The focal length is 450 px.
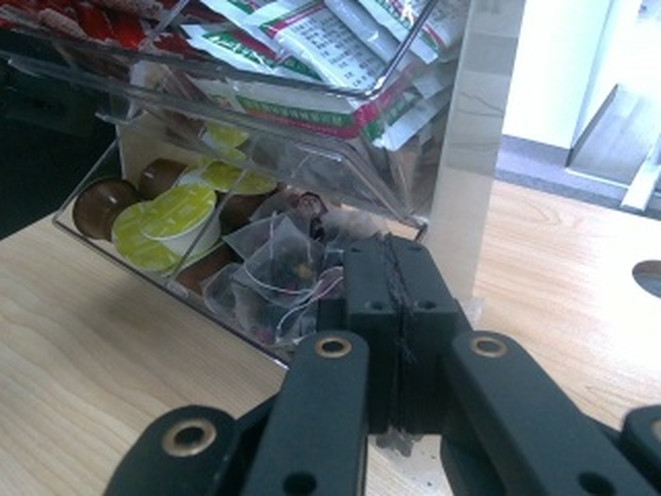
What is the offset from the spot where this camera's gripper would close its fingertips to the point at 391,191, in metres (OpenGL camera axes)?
(0.016, 0.032, -0.093)

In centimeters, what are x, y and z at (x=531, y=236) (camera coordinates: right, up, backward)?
(18.2, 1.0, -39.9)

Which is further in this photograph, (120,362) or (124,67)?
(120,362)

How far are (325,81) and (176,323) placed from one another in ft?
0.793

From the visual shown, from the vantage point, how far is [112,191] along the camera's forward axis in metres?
0.340

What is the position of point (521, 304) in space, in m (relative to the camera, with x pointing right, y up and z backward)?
(0.146, -0.043, -0.337)

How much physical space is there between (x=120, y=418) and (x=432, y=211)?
0.767 feet

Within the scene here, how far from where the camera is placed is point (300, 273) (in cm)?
27.4

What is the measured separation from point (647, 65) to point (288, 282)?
2.964m

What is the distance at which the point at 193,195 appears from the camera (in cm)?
30.7

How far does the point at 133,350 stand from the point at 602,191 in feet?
5.590

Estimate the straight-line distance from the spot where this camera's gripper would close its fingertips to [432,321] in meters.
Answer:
0.035

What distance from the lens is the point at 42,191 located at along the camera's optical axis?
1085 millimetres

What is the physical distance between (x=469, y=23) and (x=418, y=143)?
0.166ft

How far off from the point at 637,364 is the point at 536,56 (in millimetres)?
1581

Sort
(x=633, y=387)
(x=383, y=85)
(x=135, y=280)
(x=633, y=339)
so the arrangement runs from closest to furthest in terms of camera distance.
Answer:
(x=383, y=85)
(x=633, y=387)
(x=633, y=339)
(x=135, y=280)

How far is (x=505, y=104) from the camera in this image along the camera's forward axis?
24.8 centimetres

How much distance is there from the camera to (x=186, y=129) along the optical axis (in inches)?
12.01

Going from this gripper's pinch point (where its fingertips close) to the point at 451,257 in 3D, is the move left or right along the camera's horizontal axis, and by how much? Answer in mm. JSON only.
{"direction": "right", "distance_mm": 60}

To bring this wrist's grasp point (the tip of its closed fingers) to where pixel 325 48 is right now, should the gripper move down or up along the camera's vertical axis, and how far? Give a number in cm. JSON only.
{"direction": "up", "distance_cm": 8.7}

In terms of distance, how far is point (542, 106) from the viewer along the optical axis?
5.407ft

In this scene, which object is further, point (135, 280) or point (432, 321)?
point (135, 280)

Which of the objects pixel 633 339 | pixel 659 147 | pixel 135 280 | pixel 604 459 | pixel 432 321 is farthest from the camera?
pixel 659 147

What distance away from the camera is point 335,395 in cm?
6.0

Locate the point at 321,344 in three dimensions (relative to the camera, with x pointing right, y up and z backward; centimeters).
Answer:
(-0.1, -1.5, -7.3)

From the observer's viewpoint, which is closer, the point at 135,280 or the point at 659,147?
the point at 135,280

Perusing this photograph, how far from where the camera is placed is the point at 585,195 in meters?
1.627
